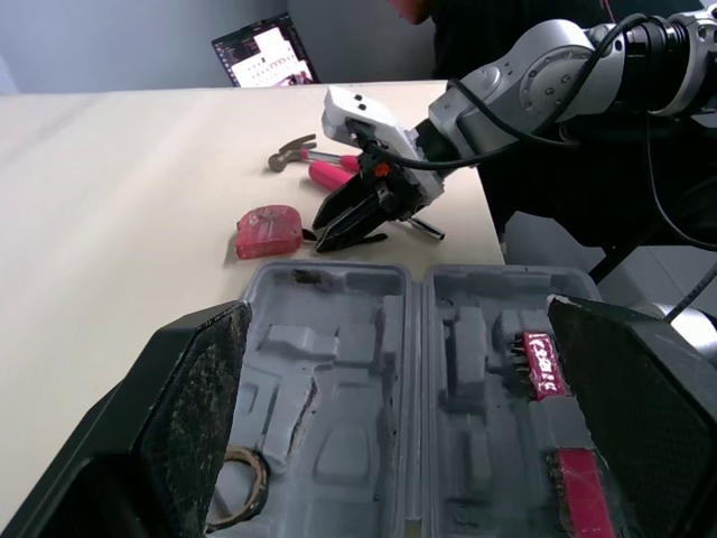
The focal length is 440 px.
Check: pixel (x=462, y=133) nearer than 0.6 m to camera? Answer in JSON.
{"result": true}
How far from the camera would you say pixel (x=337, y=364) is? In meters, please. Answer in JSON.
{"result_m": 0.280}
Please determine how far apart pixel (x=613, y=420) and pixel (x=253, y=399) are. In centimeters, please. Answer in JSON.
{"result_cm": 22.0}
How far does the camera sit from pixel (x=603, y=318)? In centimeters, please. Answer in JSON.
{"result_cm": 8.1}
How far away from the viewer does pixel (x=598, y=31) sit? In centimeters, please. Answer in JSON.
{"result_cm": 26.5}
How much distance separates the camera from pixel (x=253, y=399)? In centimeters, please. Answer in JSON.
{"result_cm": 26.0}
